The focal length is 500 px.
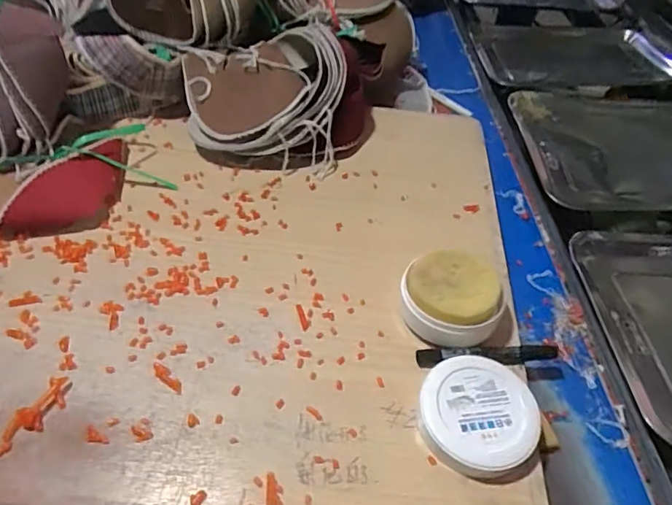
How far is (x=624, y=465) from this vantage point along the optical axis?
0.448m

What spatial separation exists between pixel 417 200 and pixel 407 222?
42mm

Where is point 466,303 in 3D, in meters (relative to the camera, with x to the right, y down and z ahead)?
(0.127, 0.050, 0.482)

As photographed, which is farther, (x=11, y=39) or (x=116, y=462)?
(x=11, y=39)

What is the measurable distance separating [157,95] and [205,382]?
461 mm

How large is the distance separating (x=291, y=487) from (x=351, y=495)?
1.92 inches

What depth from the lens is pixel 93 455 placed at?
41.7 centimetres

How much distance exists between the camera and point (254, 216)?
1.995 ft

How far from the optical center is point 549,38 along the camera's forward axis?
1013 mm

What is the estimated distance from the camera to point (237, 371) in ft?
1.543

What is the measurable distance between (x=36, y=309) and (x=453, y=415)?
0.424 m

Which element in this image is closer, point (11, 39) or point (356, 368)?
point (356, 368)

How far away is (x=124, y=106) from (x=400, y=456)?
0.614 metres

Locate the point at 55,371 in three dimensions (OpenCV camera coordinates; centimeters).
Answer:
(-26.0, 11.1, 46.3)

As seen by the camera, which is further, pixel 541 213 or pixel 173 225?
pixel 541 213

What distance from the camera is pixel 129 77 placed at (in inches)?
27.54

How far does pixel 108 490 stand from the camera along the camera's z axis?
0.399 meters

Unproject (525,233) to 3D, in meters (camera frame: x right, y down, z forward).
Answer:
(0.246, -0.024, 0.648)

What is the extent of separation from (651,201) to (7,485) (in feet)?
2.472

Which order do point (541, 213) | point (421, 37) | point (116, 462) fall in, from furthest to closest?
point (421, 37) > point (541, 213) > point (116, 462)

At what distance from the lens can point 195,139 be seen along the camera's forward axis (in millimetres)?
684

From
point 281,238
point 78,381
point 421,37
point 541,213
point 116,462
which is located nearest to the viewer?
point 116,462

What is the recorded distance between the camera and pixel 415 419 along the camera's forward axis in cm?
44.8
